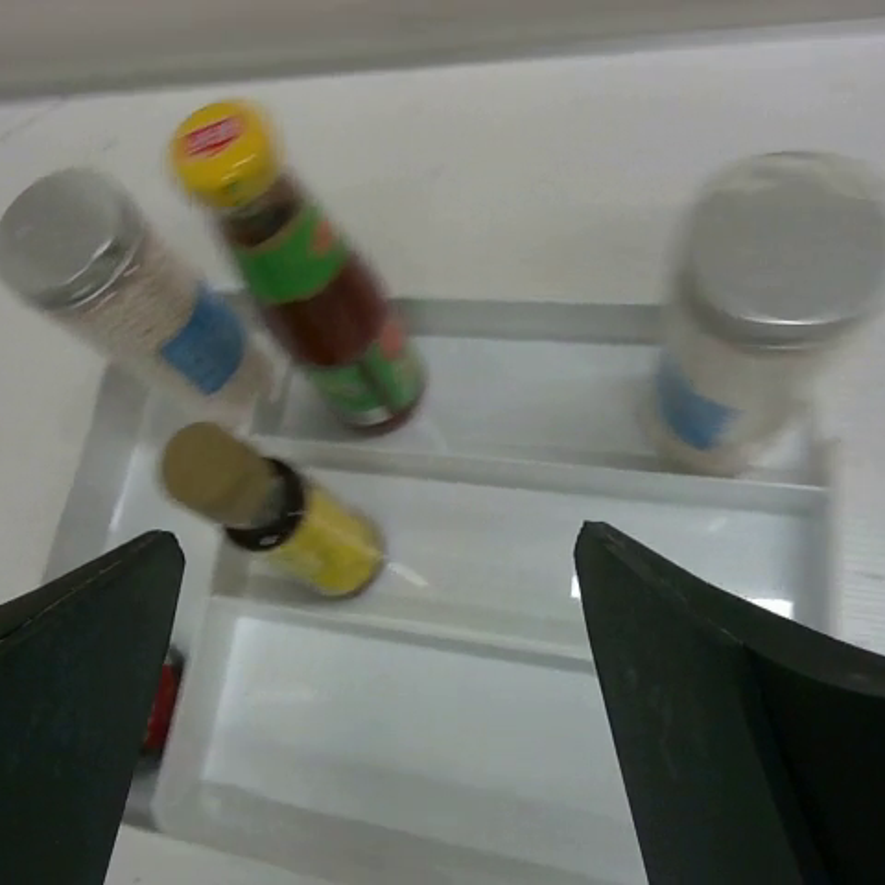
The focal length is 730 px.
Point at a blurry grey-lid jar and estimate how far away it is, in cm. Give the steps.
Position in the image: (767, 314)
Endpoints: (669, 280), (846, 339)
Apparent span = sqrt((846 - 669)^2 + (339 - 280)^2) = 187 px
True span: about 5.2 cm
Depth = focal length * true span / apparent span = 730 * 5.2 / 187 = 20.3 cm
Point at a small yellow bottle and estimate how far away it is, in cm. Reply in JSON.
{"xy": [297, 526], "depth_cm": 26.4}
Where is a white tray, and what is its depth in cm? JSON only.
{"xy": [546, 611], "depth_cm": 33.4}
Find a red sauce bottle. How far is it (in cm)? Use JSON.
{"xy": [316, 284], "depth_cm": 26.2}
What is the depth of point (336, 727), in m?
0.340
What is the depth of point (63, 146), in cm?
52.5
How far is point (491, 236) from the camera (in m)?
0.409
